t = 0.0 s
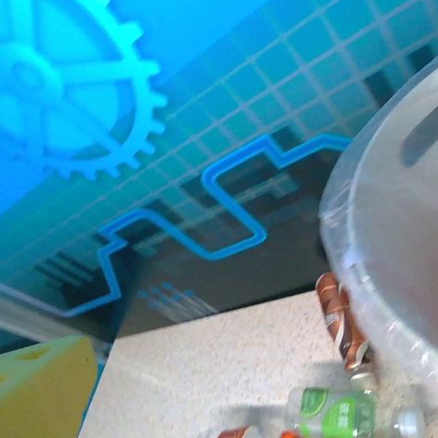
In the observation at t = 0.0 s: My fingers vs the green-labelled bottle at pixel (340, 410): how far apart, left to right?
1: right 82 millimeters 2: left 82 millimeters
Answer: 1: right 82 millimeters
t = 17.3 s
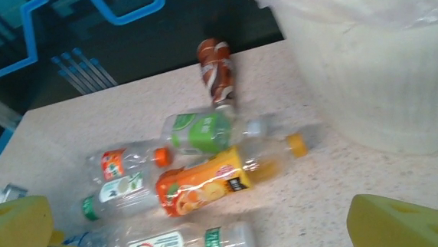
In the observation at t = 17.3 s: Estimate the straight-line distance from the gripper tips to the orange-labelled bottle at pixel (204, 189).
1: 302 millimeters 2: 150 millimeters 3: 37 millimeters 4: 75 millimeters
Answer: 1: 302 millimeters
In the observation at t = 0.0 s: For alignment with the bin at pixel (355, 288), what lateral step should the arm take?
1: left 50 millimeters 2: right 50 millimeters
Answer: 2: right 50 millimeters
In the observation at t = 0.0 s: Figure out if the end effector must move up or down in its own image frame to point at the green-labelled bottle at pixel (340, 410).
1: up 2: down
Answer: 2: down
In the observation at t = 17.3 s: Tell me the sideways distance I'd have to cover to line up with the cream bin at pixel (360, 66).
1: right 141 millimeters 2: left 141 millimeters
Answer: 1: right 141 millimeters
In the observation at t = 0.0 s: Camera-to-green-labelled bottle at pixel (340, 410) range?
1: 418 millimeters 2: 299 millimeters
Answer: 1: 418 millimeters
